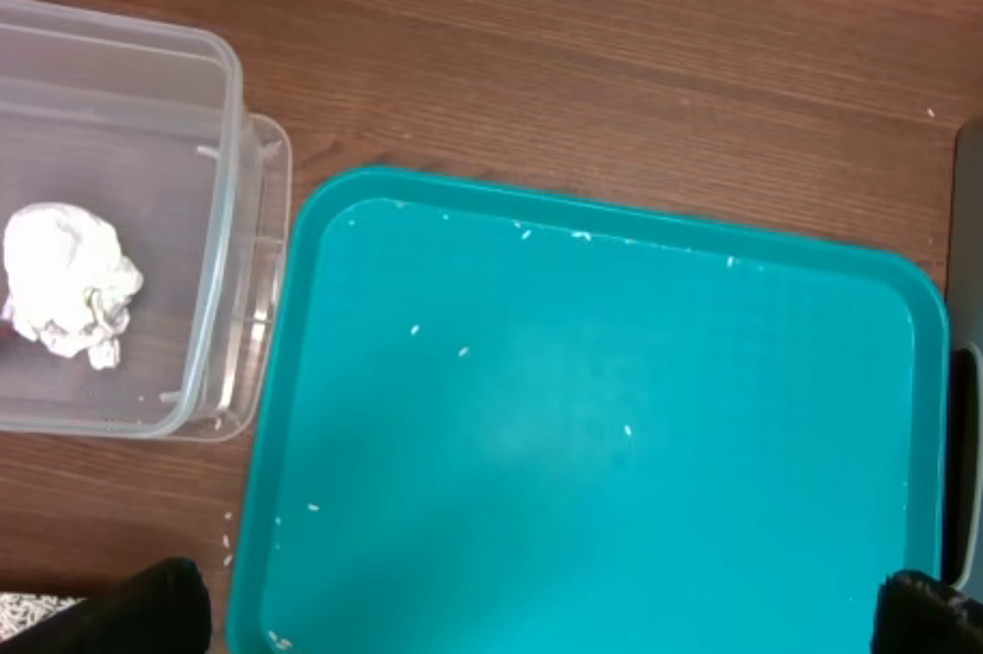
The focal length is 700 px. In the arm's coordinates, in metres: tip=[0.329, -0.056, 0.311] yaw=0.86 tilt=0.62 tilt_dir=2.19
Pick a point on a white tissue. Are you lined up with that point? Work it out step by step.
White tissue: at (76, 280)
Spot straight below the gripper: (450, 483)
Offset right in the picture ≈ -0.192 m
Offset up in the picture ≈ 0.100 m
Picture right, in the arm's axes = (cos(yaw), sin(yaw)) = (cos(0.86), sin(0.86)) = (0.652, 0.758)
Picture up, in the arm's axes = (-sin(yaw), cos(yaw)) = (-0.758, 0.652)
Move = offset right · picture right + offset up · picture up = -0.192 · (0.652, 0.758) + 0.100 · (-0.758, 0.652) = (-0.201, -0.080) m
Goal = tip + move = (0.329, -0.056) + (-0.201, -0.080) = (0.128, -0.136) m
Distance to move = √((-0.201)² + (-0.080)²) = 0.216 m
Lined up (within 0.02 m)? 0.216 ≥ 0.02, so no
